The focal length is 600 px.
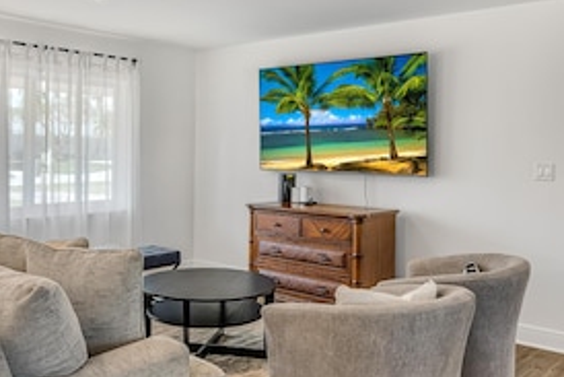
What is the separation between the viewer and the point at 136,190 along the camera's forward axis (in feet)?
18.6

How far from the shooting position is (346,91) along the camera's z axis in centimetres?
506

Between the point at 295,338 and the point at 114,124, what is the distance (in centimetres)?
356

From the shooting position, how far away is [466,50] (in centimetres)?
460

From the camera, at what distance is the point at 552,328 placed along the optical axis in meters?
4.37

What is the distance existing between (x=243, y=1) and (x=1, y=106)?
210cm

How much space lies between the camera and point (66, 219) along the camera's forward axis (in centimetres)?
507

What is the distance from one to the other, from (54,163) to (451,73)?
3305 mm

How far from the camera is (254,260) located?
17.0ft

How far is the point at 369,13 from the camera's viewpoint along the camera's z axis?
460 centimetres

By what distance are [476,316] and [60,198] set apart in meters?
3.49

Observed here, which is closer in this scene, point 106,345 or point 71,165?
point 106,345

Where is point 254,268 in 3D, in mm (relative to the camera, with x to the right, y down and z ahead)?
(-258, 675, 5183)

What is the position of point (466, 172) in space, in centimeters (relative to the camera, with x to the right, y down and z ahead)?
(136, -14, 466)

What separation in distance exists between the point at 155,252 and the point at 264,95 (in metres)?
1.81

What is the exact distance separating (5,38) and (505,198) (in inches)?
159

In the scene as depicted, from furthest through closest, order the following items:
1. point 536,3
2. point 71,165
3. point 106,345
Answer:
1. point 71,165
2. point 536,3
3. point 106,345

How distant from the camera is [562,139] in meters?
4.24

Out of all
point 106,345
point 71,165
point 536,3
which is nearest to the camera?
point 106,345

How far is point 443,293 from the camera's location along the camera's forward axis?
2737 mm

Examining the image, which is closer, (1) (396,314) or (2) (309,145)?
(1) (396,314)

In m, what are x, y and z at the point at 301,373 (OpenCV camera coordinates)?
(0.07, 0.76, 2.57)

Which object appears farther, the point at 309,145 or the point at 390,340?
the point at 309,145
